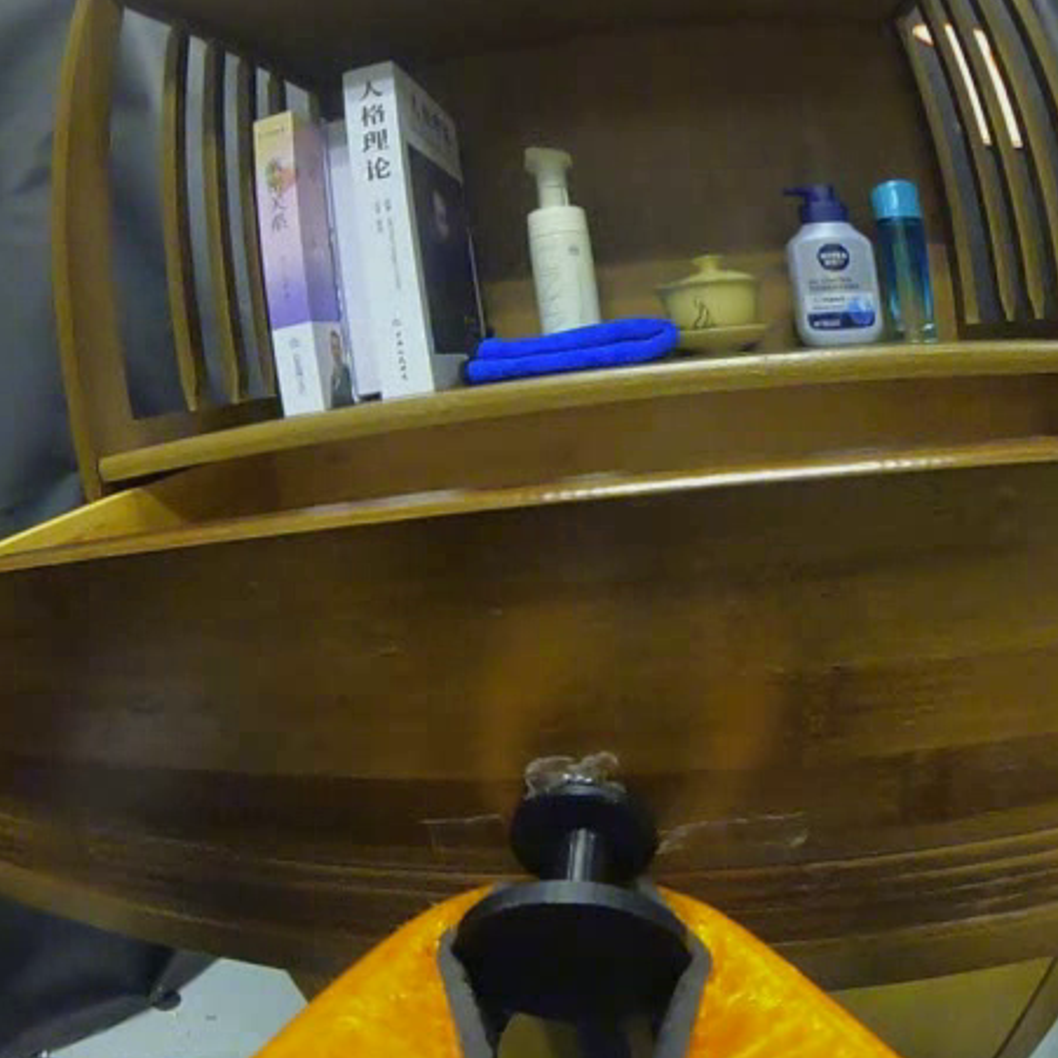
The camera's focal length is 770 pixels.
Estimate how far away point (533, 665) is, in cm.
14.2
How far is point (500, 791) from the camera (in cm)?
15.3
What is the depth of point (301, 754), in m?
0.155
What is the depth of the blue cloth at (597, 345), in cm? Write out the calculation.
Actual size: about 13.5 cm
Edges: (468, 364), (677, 334)
Size in the image = sqrt((677 - 468)^2 + (364 - 334)^2) = 211 px
Distance from the camera = focal length * actual size / size in the image = 770 * 13.5 / 211 = 49.3 cm
